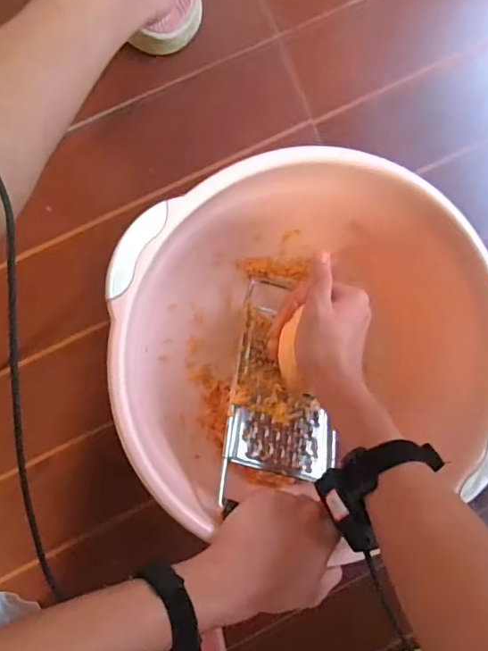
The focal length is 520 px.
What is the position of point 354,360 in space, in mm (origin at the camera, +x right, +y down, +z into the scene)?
(95, 34, 484)

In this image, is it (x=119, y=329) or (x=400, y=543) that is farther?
(x=119, y=329)

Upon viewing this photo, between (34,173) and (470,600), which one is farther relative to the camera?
(34,173)

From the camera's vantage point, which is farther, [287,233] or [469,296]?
[287,233]

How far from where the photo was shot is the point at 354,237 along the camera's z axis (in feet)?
1.918

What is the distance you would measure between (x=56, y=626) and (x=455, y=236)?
0.446 metres

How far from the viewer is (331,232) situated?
59.1 centimetres

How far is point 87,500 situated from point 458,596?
37.1 cm

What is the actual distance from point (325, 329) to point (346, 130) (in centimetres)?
30.1

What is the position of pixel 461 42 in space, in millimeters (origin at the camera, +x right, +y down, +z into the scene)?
(263, -346, 736)

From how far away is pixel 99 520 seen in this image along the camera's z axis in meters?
0.541

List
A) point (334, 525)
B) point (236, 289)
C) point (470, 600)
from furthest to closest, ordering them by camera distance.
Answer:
1. point (236, 289)
2. point (334, 525)
3. point (470, 600)

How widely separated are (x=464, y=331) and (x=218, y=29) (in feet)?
1.347

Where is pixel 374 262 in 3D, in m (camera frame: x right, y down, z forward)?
(0.134, -0.063, 0.596)

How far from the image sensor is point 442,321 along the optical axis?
0.556 m

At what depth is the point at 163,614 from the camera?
1.095 ft

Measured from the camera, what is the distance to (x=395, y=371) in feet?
1.980

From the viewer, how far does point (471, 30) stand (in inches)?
28.75

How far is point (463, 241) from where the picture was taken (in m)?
0.502

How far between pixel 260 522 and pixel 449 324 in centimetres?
27.5

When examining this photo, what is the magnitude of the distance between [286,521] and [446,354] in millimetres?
239

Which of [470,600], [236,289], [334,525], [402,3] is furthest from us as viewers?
[402,3]

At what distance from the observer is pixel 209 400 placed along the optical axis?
1.878 feet
